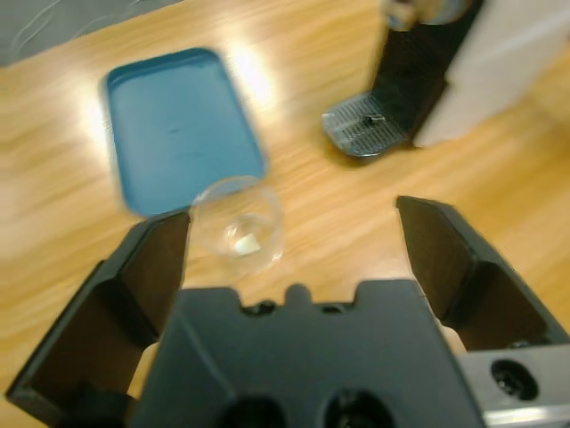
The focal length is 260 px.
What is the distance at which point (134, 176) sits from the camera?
31.4cm

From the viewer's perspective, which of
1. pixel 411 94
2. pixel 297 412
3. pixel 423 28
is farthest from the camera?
pixel 411 94

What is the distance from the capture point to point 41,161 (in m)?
0.32

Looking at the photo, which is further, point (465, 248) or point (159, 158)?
point (159, 158)

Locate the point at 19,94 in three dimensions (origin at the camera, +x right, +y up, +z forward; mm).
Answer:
(-378, 189, 351)

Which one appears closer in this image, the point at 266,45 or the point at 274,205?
the point at 274,205

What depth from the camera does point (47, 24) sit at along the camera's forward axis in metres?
1.52

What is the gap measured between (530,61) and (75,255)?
0.52 meters

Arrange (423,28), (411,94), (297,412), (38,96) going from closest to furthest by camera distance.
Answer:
(297,412) → (423,28) → (411,94) → (38,96)

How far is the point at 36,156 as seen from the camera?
31.9 cm

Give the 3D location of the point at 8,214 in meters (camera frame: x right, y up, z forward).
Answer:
(-0.323, 0.019, 0.293)

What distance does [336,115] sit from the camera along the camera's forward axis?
12.59 inches

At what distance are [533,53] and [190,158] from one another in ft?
1.25

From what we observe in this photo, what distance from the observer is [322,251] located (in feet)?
0.95

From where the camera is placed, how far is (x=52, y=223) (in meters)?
0.29

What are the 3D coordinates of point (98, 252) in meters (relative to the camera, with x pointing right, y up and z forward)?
(-0.206, -0.023, 0.282)

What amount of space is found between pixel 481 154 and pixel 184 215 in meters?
0.37

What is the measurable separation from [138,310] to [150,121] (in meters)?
0.34

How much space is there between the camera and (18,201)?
0.982 ft

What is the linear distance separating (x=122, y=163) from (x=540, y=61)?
48.9 centimetres

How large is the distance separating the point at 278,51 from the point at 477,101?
0.903 ft

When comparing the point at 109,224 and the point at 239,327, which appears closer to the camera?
the point at 239,327

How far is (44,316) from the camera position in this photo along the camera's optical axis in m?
0.26
